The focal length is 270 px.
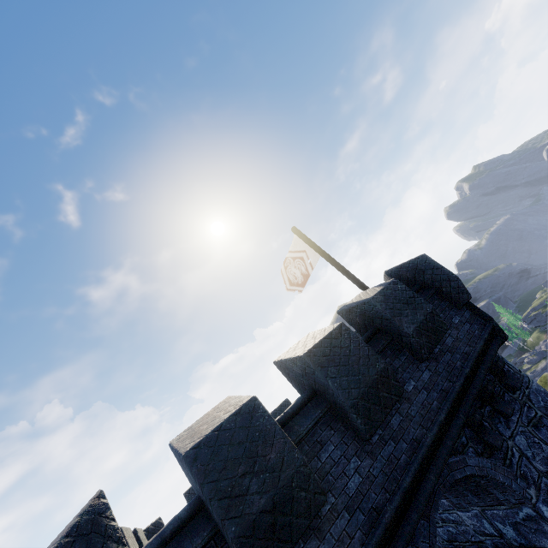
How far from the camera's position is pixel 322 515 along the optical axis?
4125 mm

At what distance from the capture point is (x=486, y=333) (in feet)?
24.5

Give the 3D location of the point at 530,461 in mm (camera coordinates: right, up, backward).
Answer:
(5517, -4025, -5895)

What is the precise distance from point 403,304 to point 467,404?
2.47 m

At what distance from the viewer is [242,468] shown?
12.7 ft

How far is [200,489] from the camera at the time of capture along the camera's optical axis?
3.65 m

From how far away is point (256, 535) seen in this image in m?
3.49

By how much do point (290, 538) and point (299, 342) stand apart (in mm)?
3510

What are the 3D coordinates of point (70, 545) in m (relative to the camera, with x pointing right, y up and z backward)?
(-2.46, -3.28, -3.31)

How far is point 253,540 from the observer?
346 centimetres

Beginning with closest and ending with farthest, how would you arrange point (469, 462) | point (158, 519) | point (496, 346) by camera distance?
point (469, 462)
point (496, 346)
point (158, 519)

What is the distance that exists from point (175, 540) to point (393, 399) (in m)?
4.15

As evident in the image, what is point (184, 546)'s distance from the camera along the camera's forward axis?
3584 millimetres

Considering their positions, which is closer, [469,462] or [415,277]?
[469,462]

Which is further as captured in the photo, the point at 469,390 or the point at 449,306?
the point at 449,306

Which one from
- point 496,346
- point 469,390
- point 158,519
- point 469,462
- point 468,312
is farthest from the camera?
point 158,519

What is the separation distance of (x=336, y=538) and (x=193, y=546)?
2037 mm

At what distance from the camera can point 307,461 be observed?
4.57 meters

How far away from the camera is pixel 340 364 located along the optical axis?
5.33 meters

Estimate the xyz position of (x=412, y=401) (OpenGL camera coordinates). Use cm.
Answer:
(288, -265, -570)

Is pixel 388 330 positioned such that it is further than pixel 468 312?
No

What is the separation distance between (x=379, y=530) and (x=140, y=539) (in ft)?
28.2

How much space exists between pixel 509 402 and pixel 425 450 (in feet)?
11.6
